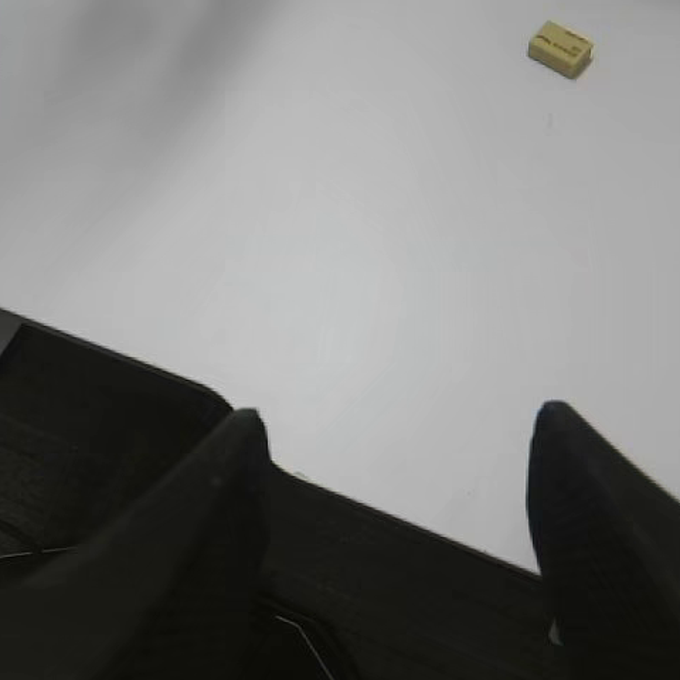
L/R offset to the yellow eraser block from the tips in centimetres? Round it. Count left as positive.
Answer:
-9
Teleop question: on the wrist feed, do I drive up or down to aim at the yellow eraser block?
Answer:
up
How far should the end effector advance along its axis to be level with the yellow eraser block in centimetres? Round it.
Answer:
32
